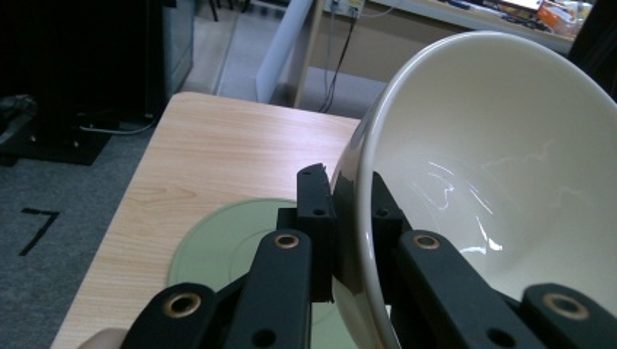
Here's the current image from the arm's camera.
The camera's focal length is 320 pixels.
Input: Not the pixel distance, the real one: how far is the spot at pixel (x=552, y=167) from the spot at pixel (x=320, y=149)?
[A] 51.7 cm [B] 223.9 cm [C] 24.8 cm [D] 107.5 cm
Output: [C]
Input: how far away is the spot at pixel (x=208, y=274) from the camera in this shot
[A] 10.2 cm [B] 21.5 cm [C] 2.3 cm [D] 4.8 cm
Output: [B]
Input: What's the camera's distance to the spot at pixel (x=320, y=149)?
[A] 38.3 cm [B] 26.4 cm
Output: [A]
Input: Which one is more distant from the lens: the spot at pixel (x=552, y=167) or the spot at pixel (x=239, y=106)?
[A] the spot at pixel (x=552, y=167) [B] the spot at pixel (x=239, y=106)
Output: [B]
